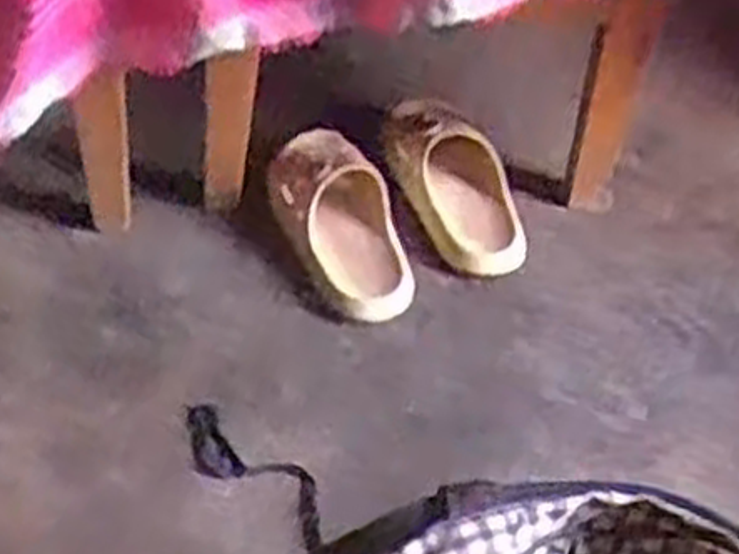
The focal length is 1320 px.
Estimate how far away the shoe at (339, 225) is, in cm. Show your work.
Opposite edges: (293, 136), (397, 317)
Actual span across the line of sight ~ 19.2 cm
Apparent span = sqrt((397 - 293)**2 + (317 - 136)**2) = 209 px
Distance from the camera = focal length * actual span / apparent span = 1320 * 19.2 / 209 = 121.3 cm
